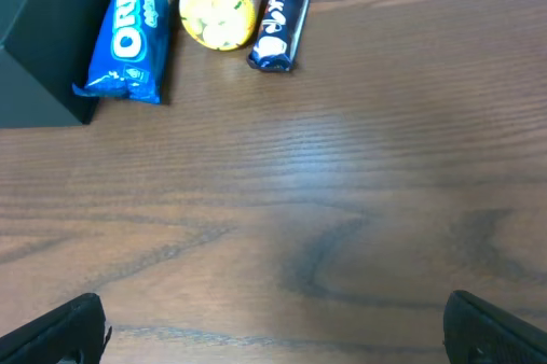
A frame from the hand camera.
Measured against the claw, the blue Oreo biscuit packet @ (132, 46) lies left.
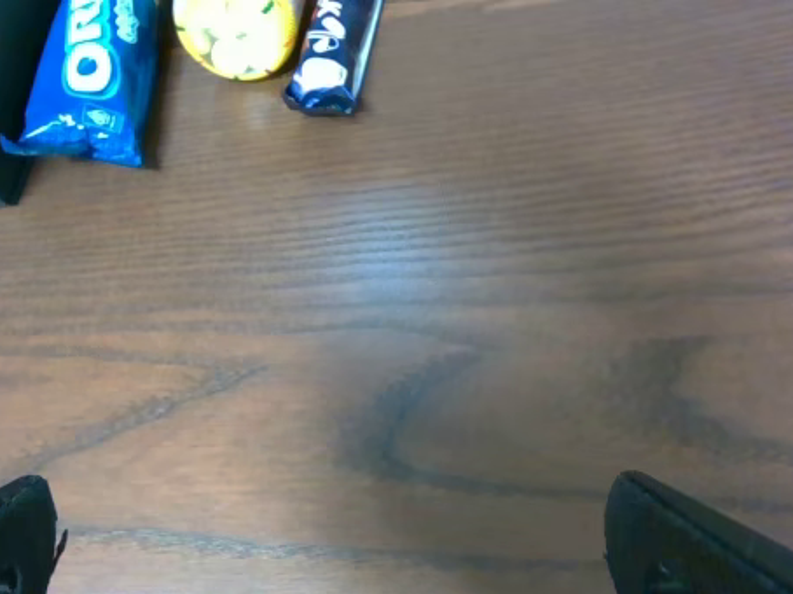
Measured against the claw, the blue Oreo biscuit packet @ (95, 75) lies left.
